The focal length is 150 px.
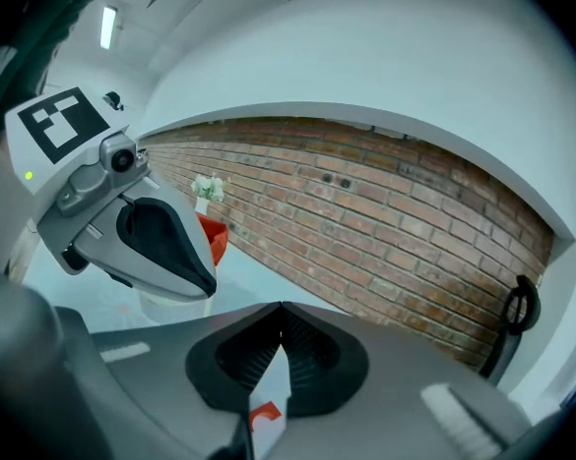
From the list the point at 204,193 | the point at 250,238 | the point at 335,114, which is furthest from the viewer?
the point at 250,238

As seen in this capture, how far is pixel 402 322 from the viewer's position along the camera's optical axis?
1.364ft

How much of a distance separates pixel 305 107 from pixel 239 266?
0.68 m

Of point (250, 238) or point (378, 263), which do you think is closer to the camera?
point (378, 263)

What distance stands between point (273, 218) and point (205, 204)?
0.32 metres

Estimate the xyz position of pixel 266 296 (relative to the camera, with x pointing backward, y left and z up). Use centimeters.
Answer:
(-46.6, 7.1, -22.0)

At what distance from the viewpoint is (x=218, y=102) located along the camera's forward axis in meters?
0.64

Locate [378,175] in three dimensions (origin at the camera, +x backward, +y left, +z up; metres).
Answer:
(-0.462, -0.318, 0.191)

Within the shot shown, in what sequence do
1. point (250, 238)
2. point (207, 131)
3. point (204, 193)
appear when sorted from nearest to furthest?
point (204, 193) → point (250, 238) → point (207, 131)

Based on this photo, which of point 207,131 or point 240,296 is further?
point 207,131

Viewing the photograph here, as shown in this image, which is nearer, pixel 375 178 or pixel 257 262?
pixel 375 178

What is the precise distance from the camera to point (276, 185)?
64.2cm

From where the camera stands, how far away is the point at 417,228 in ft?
1.34

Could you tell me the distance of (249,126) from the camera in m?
0.71

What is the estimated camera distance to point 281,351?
279 millimetres

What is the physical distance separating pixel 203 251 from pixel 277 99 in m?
0.64

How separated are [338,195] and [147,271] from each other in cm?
55.4

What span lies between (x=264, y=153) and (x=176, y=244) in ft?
2.24

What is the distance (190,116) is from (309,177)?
38.91 inches

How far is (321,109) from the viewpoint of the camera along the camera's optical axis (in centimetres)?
44.6

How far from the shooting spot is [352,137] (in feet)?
1.61

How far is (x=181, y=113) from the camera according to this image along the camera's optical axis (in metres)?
0.86

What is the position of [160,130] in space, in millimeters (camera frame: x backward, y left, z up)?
(-1222, 1481, 1181)
